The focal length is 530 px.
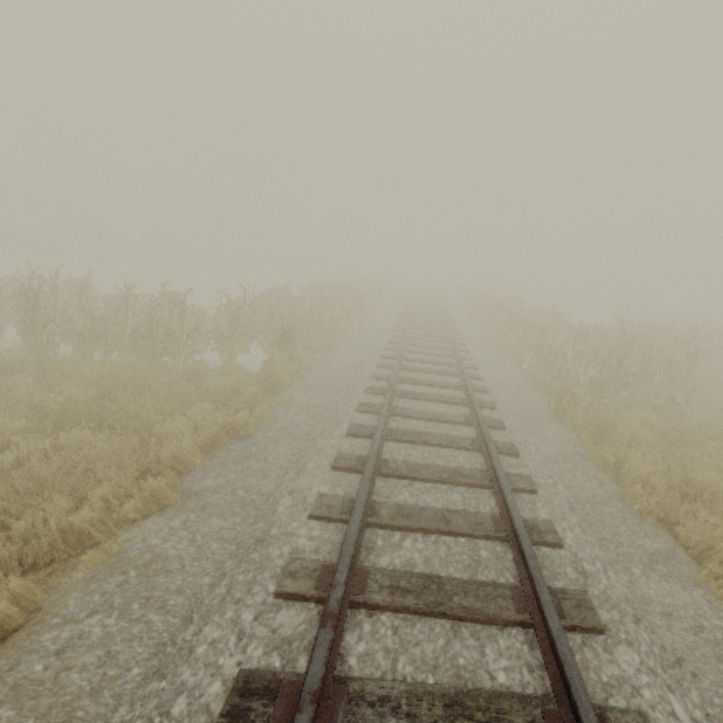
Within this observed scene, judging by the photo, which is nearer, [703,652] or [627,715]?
[627,715]

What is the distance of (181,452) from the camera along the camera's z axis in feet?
22.7

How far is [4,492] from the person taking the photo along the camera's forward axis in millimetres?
6242

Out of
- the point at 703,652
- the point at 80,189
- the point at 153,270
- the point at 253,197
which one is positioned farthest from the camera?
the point at 80,189

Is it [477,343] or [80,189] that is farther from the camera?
[80,189]

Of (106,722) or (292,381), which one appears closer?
(106,722)

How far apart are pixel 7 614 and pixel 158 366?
7808 millimetres

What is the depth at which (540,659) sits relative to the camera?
344cm

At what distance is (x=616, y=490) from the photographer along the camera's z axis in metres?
6.87

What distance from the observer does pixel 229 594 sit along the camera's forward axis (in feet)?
13.3

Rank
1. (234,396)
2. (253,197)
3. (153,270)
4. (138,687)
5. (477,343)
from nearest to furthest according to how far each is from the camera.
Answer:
(138,687)
(234,396)
(477,343)
(153,270)
(253,197)

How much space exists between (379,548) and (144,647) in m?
1.94

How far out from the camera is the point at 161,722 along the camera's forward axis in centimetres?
294

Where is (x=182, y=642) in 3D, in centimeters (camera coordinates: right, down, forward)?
(-117, 189, 363)

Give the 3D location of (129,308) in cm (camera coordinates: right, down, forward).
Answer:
(-542, -122, 1347)

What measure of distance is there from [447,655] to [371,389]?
22.2 ft
